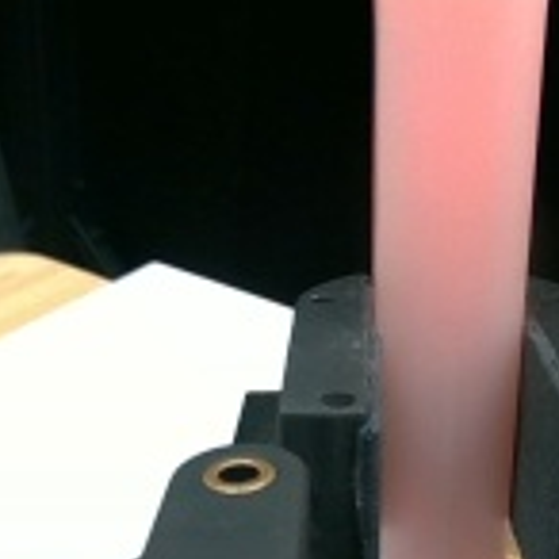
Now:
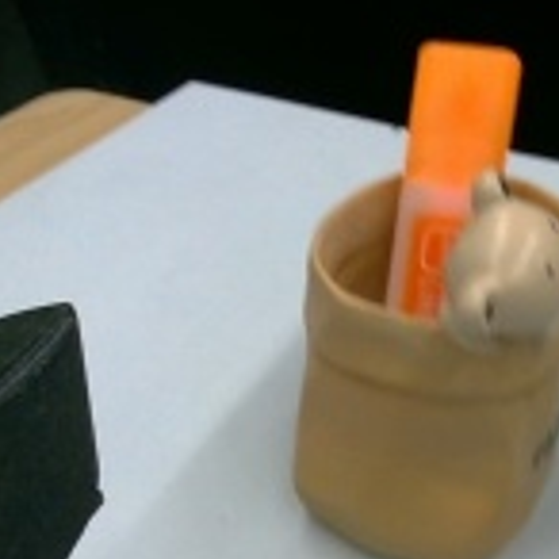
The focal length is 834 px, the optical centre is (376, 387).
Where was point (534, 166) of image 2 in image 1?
hidden
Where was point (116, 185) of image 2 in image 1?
[45, 382]
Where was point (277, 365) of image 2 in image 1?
out of view
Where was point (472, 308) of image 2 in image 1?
out of view
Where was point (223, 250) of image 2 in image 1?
[164, 487]
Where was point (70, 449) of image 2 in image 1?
on the gripper
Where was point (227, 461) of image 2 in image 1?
out of view
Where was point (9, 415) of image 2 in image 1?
on the gripper
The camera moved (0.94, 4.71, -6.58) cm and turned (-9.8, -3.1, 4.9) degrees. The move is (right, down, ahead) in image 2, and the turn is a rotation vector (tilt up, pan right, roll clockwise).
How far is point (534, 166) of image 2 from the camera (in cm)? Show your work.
Match in image 1: hidden, so can't triangulate
Depth by eye ≈ 40.6 cm
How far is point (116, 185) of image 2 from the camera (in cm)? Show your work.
Match in image 1: (45, 382)
Lens distortion: small
Corrected for the turn = (45, 382) rotated by (9.8, 3.1, -4.9) degrees = (87, 266)
Shift in y = 266 - 185 = 81 px
Pixels from centre = 266 - 387 = -121 px
Depth = (focal length · move down - pixels from centre · move ahead) / shift = (834 · 4.71 - (-121) · (-6.58)) / 81 = (3928.14 - 796.18) / 81 = 3131.96 / 81 = 38.7 cm
